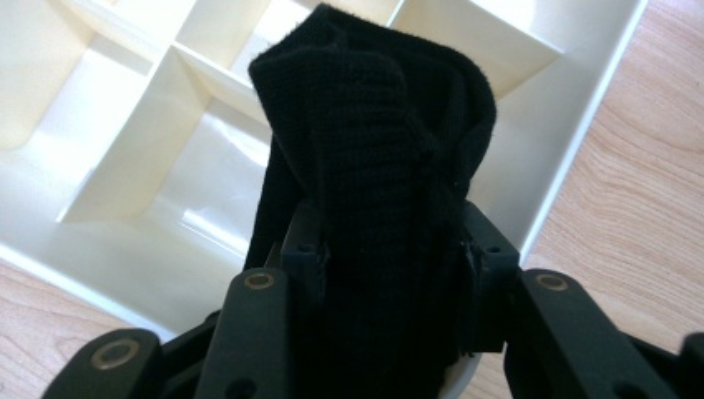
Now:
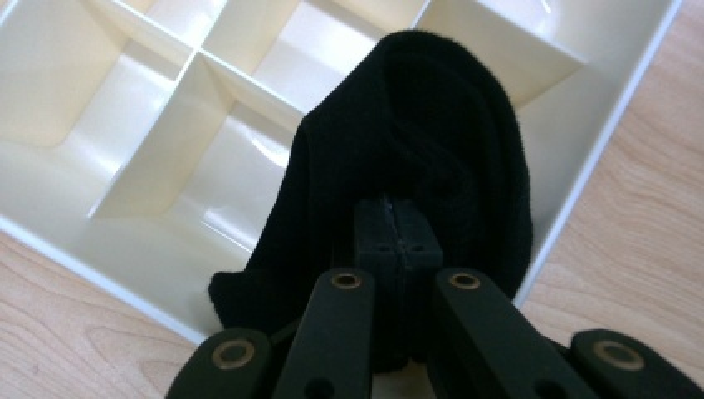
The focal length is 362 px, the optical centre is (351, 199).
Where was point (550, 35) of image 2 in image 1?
[527, 27]
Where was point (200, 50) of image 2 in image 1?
[173, 44]
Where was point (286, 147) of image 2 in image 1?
[266, 144]
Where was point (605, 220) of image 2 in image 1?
[581, 209]
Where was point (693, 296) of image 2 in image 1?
[662, 280]
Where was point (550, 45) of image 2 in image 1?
[527, 36]
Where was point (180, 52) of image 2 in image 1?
[151, 46]
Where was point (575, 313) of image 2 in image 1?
hidden
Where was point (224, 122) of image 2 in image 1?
[201, 119]
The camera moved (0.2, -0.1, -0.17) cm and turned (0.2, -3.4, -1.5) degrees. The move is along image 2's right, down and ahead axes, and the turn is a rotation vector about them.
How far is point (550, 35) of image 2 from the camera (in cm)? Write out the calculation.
Same point in image 1: (527, 27)
Lens distortion: small
With the camera's turn undone = (527, 27) rotated by (-0.2, 3.4, 1.5) degrees = (559, 28)
Shift in x = 559 - 550 = 9 px, too small to triangulate
Depth ≈ 16.9 cm
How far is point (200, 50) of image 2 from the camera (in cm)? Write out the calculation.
Same point in image 1: (173, 44)
Lens distortion: small
With the camera's turn undone = (173, 44) rotated by (-0.2, 3.4, 1.5) degrees = (203, 45)
Shift in y = 45 - 50 = -5 px, too small to triangulate
Depth ≈ 11.7 cm
